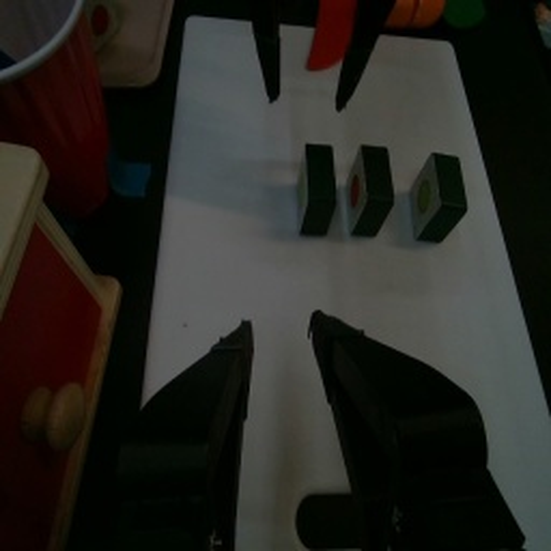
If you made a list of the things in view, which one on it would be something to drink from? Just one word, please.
Cup

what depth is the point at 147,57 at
30.3 centimetres

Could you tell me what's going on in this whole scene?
Black gripper jaws reach in over a white board on a dark surface, where three small dark green blocks stand in a row. To the left are a red cup and a wooden piece with a red front and a round knob. More dark prongs and some red, orange and green items show at the top.

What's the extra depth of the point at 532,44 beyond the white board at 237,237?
10.4 centimetres

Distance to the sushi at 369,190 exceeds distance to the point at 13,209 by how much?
9.7 centimetres

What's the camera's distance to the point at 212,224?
25.2 centimetres

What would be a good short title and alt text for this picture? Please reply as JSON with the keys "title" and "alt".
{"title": "Three Blocks in a Row", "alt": "Three dark green blocks standing on a white board, with black gripper jaws in the foreground"}

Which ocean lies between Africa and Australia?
The Indian Ocean lies between Africa and Australia.

